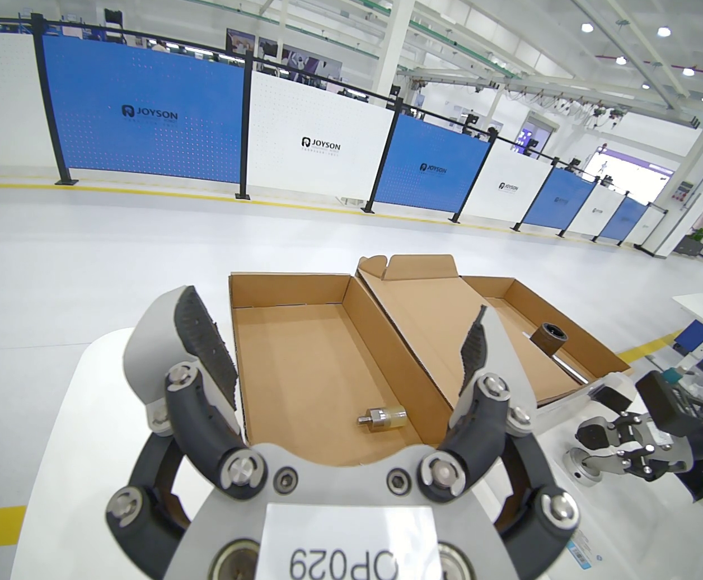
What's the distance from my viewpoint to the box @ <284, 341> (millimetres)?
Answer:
400 millimetres
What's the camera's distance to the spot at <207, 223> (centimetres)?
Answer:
199.3 centimetres
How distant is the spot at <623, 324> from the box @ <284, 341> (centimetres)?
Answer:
339.0 centimetres
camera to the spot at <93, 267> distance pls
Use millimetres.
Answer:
1307 millimetres
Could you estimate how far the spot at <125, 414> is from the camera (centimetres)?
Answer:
26.0 centimetres
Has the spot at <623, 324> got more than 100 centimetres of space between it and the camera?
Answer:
yep
